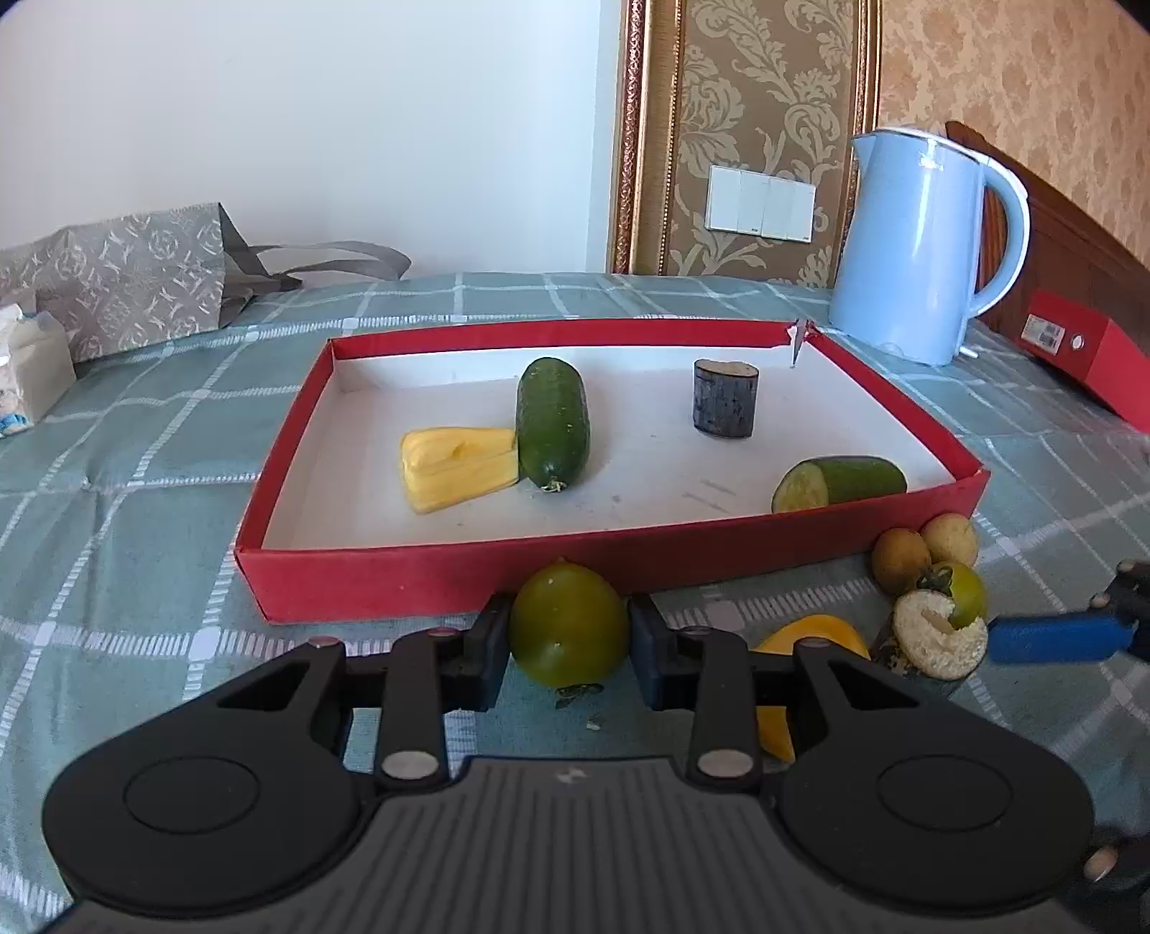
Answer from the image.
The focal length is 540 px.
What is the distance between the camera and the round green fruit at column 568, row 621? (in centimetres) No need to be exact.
13 cm
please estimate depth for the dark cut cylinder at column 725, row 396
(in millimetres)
270 mm
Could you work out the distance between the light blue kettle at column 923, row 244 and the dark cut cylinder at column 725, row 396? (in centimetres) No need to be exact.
34 cm
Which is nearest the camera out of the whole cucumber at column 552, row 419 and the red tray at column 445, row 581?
the red tray
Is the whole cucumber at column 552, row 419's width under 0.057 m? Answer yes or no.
yes
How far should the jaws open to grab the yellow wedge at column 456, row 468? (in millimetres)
30 mm
